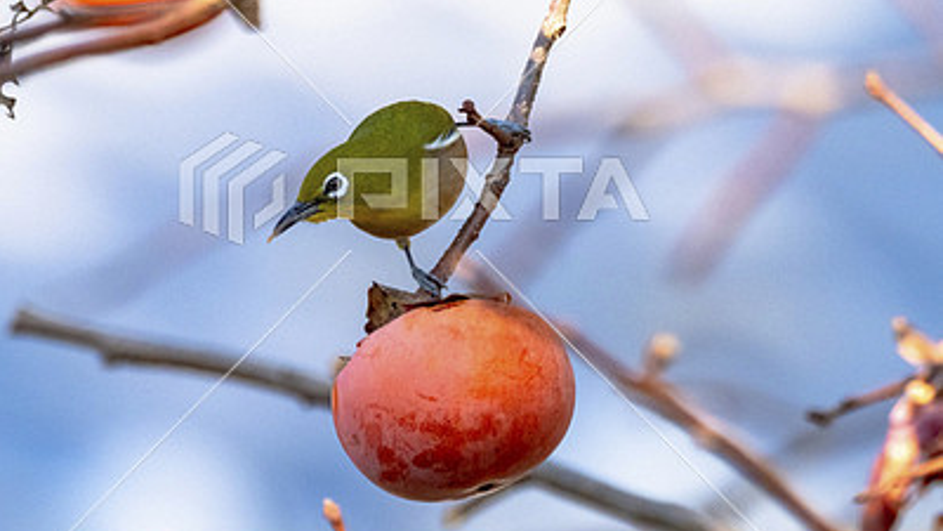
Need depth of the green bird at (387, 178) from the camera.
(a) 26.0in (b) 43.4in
a
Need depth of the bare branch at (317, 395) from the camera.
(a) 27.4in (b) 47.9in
a
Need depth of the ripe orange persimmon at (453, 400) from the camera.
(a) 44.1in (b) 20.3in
b
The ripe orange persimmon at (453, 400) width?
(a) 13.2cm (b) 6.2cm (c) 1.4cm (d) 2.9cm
b
